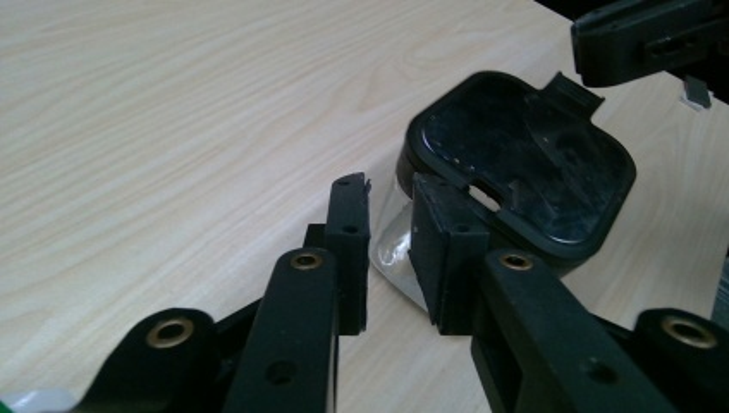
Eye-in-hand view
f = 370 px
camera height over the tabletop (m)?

0.174

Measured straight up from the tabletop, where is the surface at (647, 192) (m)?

0.000

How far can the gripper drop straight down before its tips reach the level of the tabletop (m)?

0.084

